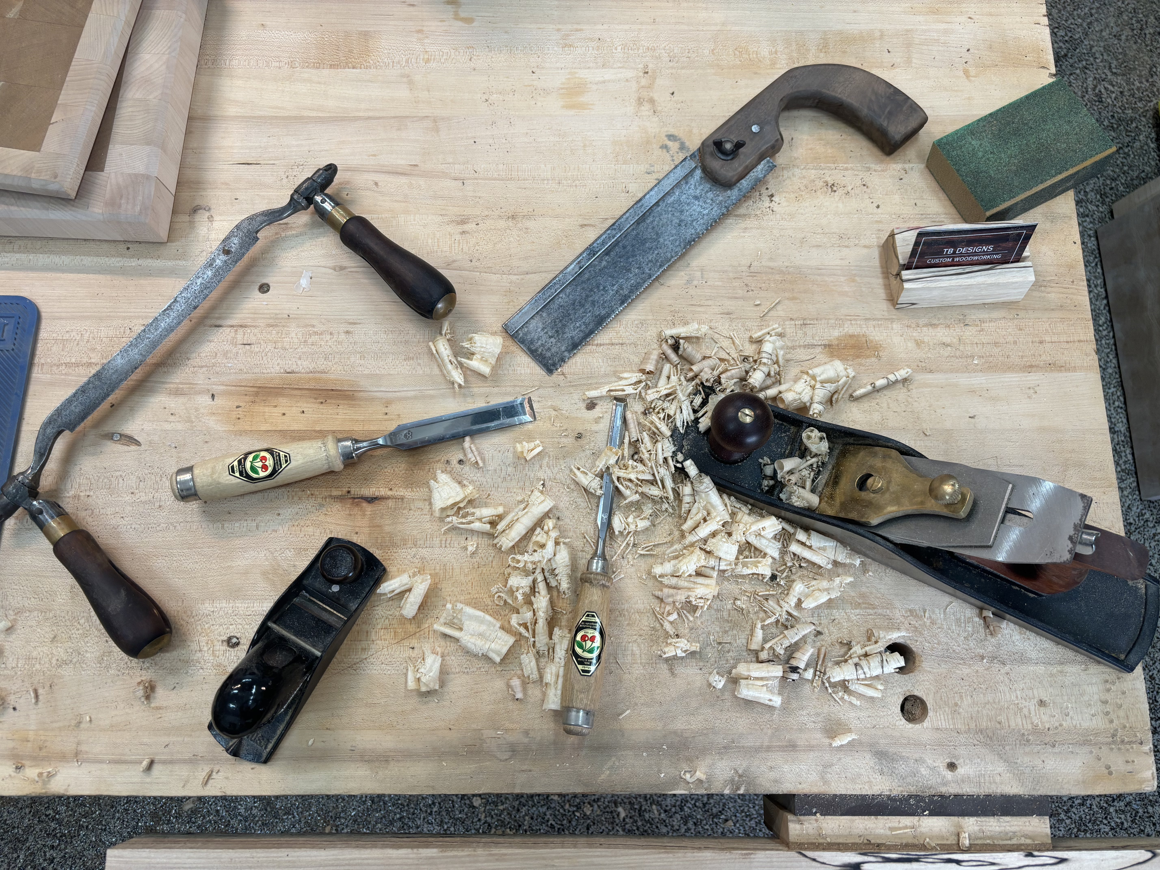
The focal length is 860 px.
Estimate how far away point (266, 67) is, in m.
0.697
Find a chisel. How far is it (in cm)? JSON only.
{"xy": [333, 451], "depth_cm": 59.6}
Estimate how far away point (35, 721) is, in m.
0.586
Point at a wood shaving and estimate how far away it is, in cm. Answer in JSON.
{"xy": [475, 631], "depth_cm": 59.8}
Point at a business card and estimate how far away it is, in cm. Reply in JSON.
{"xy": [969, 246], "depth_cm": 62.2}
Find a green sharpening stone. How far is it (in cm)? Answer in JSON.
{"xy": [1020, 156], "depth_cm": 64.9}
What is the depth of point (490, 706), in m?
0.592
